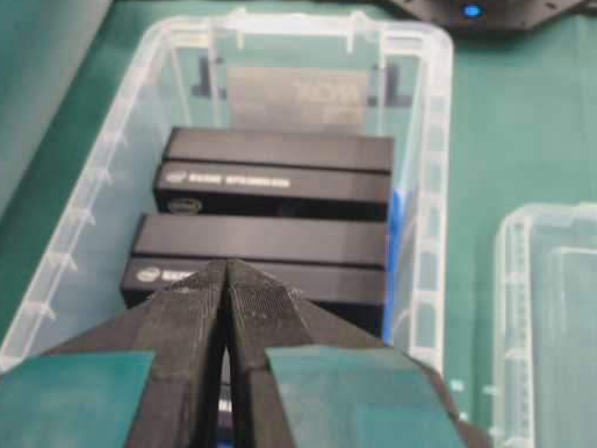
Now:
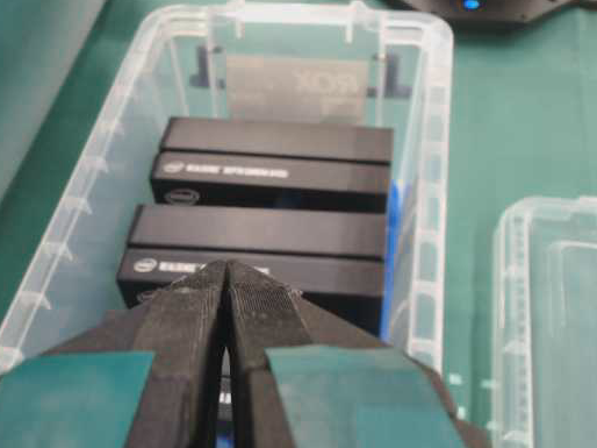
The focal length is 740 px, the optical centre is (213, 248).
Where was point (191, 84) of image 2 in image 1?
[193, 94]
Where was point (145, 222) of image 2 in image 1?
[148, 232]
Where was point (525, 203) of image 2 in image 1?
[525, 210]
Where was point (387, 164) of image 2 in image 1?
[388, 173]
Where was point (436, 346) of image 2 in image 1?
[436, 353]
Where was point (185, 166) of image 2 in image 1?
[187, 176]
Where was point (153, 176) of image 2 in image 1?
[156, 185]
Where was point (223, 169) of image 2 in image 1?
[225, 179]
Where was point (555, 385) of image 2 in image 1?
[557, 392]
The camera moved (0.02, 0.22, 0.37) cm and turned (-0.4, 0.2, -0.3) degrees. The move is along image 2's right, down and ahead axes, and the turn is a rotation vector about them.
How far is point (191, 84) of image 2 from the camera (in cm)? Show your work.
Match in image 1: (193, 94)
Lens distortion: small
Corrected for the turn = (193, 94) rotated by (0.4, -0.2, 0.3) degrees = (191, 88)
Disparity in y = 88 - 84 = 4 px, too small to triangulate
Depth by eye ≈ 51.6 cm
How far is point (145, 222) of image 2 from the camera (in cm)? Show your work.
Match in image 1: (148, 232)
Lens distortion: small
Corrected for the turn = (148, 232) rotated by (0.4, -0.2, 0.3) degrees = (145, 226)
Disparity in y = 226 - 222 = 4 px, too small to triangulate
Depth by eye ≈ 43.5 cm
